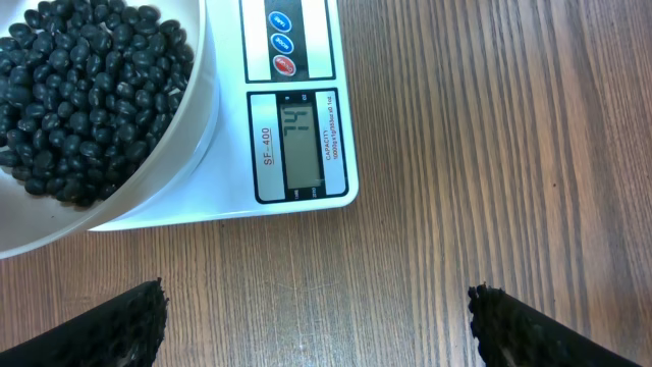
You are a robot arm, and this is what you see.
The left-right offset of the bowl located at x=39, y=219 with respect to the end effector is 14 centimeters left.
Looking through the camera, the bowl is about 16 centimeters away.
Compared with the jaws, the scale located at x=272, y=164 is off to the left.
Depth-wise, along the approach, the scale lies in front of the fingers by 11 centimeters.
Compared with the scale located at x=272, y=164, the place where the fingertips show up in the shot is lower.
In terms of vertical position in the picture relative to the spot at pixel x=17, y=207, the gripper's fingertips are further down.
